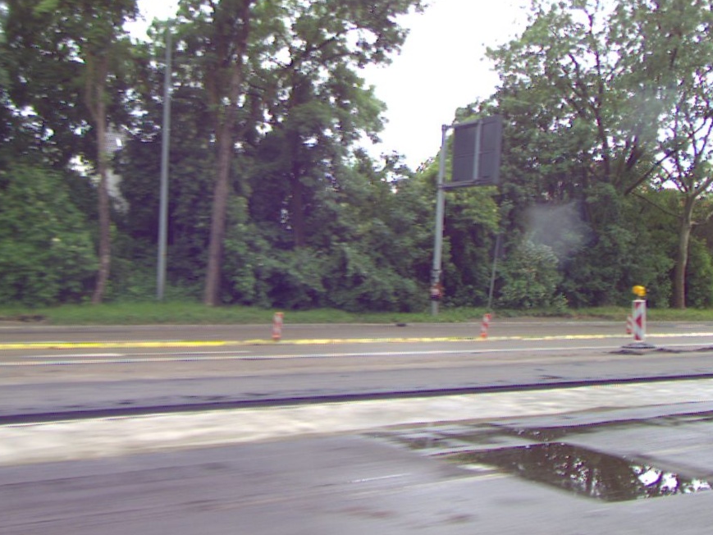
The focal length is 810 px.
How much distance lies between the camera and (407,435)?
333 inches

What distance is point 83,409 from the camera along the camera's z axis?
8.57 meters

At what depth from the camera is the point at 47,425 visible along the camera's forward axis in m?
7.74

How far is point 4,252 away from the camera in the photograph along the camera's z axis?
2277cm

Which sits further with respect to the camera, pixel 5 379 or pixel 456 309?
pixel 456 309

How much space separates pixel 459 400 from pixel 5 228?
1729 centimetres

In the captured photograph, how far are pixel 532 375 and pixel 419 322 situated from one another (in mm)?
13677

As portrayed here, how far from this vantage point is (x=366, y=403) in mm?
10276

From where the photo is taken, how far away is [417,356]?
15.4 metres

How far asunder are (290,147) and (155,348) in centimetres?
1774

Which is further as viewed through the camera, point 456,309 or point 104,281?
point 456,309

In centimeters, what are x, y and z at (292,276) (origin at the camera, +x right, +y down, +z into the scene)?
(-228, 29, 2813)

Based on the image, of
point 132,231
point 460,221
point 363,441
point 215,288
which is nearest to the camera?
point 363,441

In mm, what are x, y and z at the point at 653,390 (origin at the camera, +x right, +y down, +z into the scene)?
(4622, 1877, 13569)

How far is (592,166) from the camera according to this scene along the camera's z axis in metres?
42.3

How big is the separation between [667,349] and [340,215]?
45.2ft

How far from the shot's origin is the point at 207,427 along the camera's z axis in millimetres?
8377

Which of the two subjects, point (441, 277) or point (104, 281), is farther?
point (441, 277)

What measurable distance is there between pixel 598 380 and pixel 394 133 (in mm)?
21581

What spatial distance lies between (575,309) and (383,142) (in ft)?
39.3

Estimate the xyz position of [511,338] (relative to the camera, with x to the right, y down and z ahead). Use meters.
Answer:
(3.92, 1.78, 21.68)

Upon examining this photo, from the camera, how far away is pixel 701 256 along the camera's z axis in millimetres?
47124

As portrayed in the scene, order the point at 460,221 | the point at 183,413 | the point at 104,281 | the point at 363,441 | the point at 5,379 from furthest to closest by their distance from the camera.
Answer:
the point at 460,221 → the point at 104,281 → the point at 5,379 → the point at 183,413 → the point at 363,441
